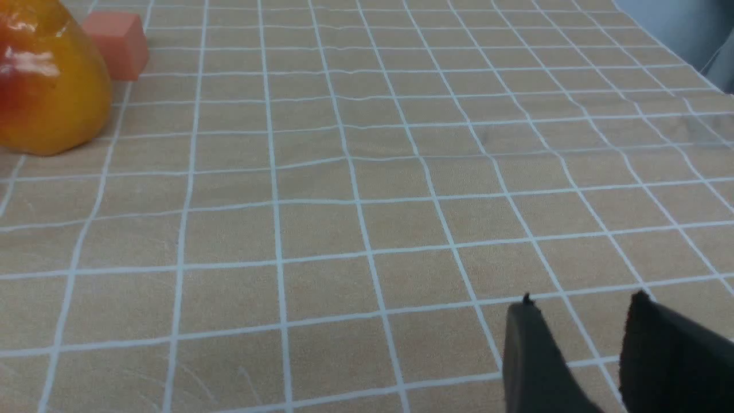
Please report the distance between the lens and the point at 666,221.
31.5 centimetres
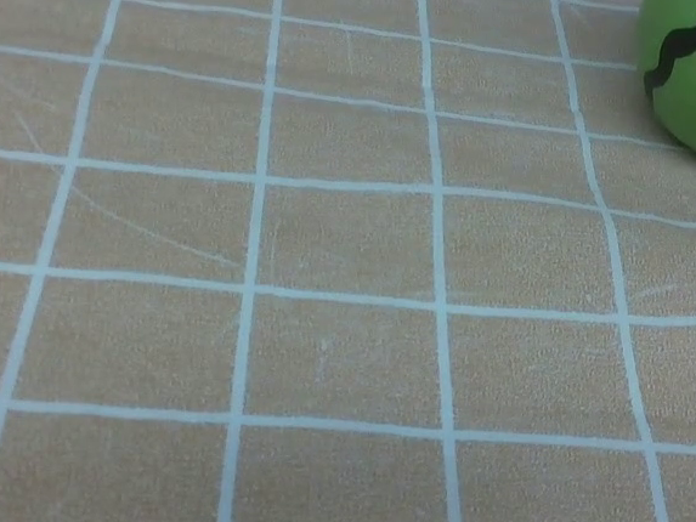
Please report the distance between the lens and the point at 222,79.
32.5 centimetres
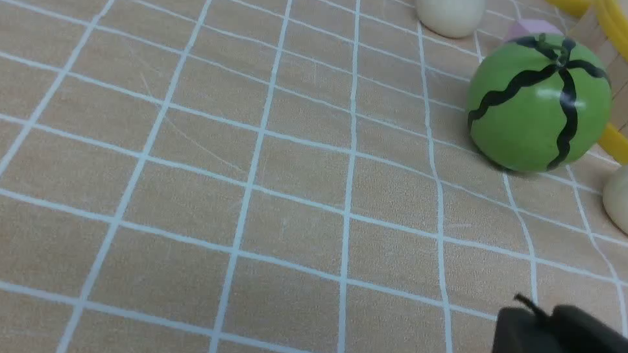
Please report the distance between the lens and the point at 205,50.
32.8 centimetres
